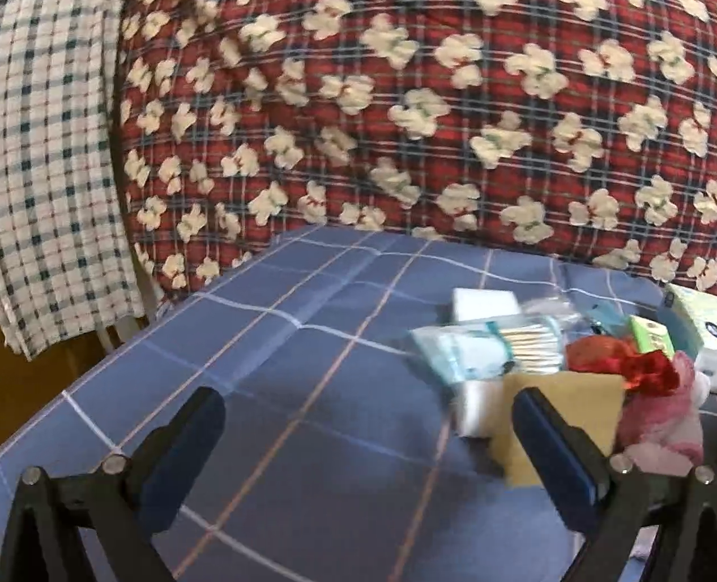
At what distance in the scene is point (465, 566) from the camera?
122 millimetres

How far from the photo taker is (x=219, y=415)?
0.101m

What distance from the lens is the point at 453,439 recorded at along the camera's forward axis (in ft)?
0.640

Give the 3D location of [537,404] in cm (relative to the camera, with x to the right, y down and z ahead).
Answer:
(5.4, 3.4, 9.1)

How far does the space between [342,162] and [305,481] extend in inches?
17.47

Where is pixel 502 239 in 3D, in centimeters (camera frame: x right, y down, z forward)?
(20.4, -7.4, 45.9)

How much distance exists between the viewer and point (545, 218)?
1.355ft

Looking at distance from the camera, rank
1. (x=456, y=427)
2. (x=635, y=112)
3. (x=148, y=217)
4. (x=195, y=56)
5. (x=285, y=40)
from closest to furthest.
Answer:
1. (x=456, y=427)
2. (x=635, y=112)
3. (x=285, y=40)
4. (x=195, y=56)
5. (x=148, y=217)

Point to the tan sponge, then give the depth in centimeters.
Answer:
(576, 403), 14.3 centimeters

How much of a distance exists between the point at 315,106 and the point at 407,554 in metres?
0.513

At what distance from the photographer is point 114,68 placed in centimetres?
50.1

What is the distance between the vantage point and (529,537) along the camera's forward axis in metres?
0.130

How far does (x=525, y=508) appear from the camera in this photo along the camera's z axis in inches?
5.74

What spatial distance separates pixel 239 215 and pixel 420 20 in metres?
0.459

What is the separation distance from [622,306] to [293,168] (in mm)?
528

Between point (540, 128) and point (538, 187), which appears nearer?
point (540, 128)

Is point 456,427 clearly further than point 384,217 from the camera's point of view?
No

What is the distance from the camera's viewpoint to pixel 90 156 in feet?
1.753
